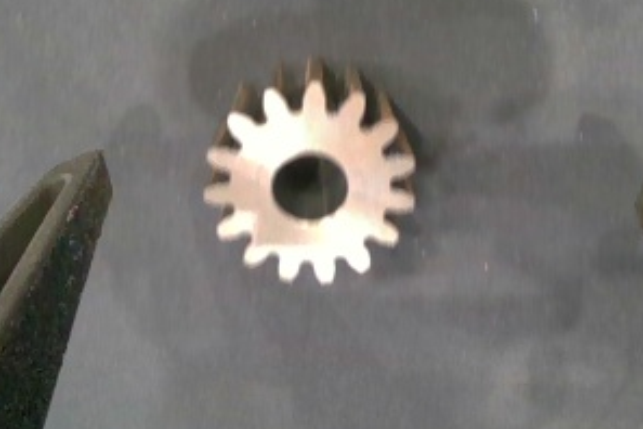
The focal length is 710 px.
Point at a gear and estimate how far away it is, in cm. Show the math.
Pixel: (312, 144)
Endpoints: (226, 207), (406, 139)
Size in pixels = √((406 − 226)² + (207 − 139)²) = 192 px
Real size ≈ 3.9 cm
Distance from the camera = focal length × real size ÷ size in pixels = 710 × 3.9 ÷ 192 = 14.4 cm
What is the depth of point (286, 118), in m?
0.13
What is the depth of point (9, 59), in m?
0.15
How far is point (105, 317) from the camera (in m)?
0.18
